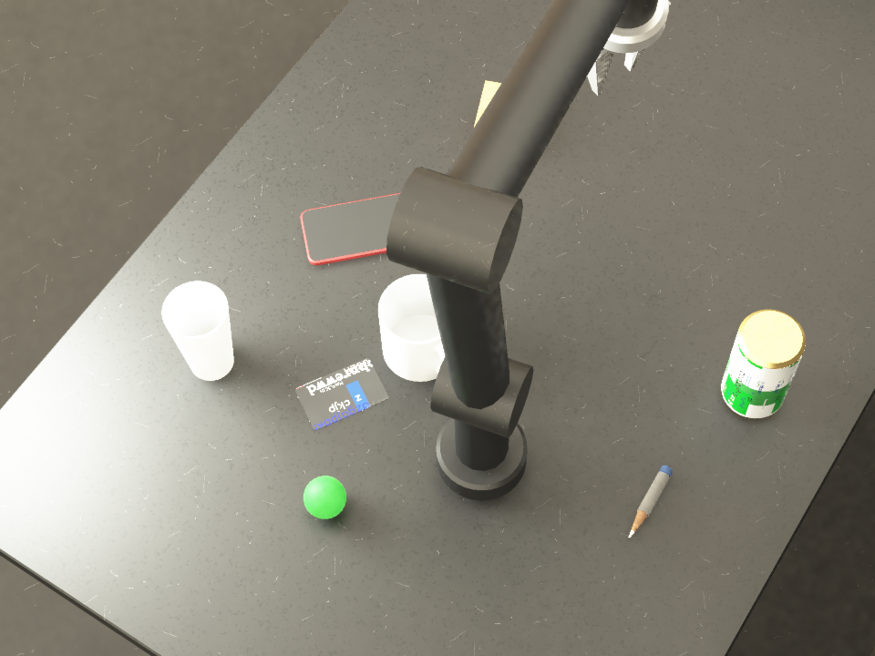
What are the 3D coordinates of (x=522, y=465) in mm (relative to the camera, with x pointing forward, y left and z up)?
(1517, -85, -137)

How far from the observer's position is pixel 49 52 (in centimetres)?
289.3

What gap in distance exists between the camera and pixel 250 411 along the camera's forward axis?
158.7cm

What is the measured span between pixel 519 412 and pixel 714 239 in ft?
1.281

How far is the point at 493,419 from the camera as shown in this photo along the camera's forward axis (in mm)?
1378

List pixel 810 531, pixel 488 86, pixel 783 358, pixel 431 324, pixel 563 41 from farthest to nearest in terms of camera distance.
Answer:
pixel 810 531, pixel 488 86, pixel 431 324, pixel 783 358, pixel 563 41

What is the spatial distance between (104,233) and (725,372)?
1.460 m

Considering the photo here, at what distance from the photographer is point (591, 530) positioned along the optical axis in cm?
151.5

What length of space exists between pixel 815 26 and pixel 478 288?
93.3cm

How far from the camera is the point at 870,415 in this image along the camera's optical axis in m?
2.492

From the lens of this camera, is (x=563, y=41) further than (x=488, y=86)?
No

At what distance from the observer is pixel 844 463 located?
2452 millimetres

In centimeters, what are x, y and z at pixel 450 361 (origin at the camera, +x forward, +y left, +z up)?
(128.0, -1.1, -2.8)

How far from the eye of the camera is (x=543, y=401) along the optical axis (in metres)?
1.585

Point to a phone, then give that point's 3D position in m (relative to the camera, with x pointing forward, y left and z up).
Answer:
[347,230], at (1.682, 0.100, 0.109)

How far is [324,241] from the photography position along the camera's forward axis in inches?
65.96

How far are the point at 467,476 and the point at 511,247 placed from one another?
0.472 meters

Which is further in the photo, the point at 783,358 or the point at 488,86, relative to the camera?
the point at 488,86

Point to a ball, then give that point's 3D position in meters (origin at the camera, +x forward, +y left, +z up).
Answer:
[324,497], at (1.494, 0.111, -0.168)
